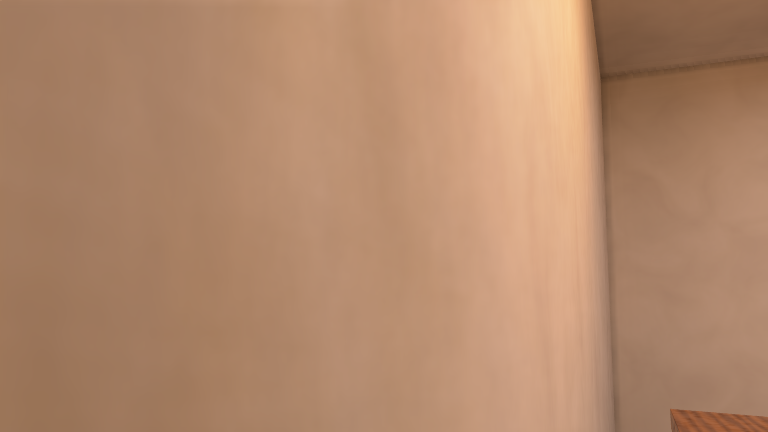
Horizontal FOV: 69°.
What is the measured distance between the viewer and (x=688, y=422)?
6.748ft

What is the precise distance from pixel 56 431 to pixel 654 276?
392.0 cm

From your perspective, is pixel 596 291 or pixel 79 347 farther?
pixel 596 291

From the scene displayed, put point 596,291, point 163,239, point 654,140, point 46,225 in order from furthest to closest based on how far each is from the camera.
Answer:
point 654,140 → point 596,291 → point 163,239 → point 46,225

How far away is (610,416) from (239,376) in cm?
320.3

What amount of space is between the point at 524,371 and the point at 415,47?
0.42 metres

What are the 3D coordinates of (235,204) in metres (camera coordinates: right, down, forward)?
(-0.045, -0.003, 0.170)

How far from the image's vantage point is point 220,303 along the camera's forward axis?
162 mm

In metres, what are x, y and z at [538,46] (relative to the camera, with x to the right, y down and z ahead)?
(0.234, -0.257, 0.853)

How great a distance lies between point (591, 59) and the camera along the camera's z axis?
2.64m

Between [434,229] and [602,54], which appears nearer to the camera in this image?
[434,229]

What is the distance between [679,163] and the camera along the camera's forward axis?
3621 mm

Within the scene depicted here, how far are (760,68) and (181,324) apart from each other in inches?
167.24

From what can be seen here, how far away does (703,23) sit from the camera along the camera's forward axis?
3.12 metres

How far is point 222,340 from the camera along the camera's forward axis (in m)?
0.16

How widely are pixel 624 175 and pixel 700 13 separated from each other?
1.10 m

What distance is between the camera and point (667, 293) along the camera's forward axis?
3.54m

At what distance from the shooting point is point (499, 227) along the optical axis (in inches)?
20.84

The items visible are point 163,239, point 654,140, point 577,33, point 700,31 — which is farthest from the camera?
point 654,140

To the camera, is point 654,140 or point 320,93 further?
point 654,140

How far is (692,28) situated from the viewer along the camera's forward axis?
3.18 metres

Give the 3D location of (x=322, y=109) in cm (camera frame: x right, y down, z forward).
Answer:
(-2.4, -4.2, 22.3)

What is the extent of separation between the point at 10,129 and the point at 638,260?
3933 millimetres
